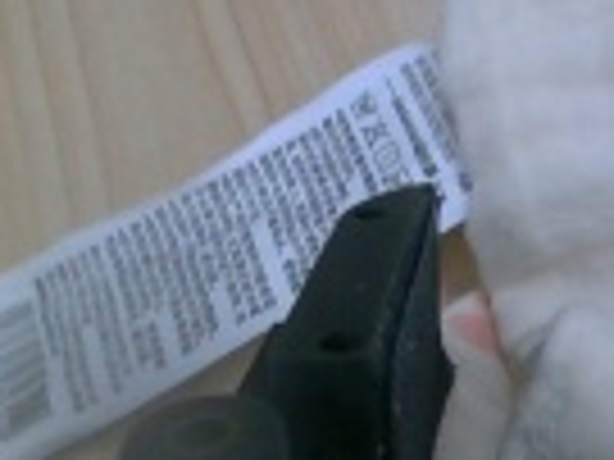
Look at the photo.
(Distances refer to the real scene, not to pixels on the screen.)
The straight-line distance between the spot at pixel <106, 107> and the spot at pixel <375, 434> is 10 centimeters.
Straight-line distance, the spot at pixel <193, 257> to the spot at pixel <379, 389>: 8 centimeters.
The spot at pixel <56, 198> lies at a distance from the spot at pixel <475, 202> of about 7 centimeters.
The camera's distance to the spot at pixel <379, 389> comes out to 7 centimeters.
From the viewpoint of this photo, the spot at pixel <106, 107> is 16 centimeters away.
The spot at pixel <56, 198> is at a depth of 15 centimeters.
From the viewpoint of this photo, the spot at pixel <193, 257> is 14 centimeters away.
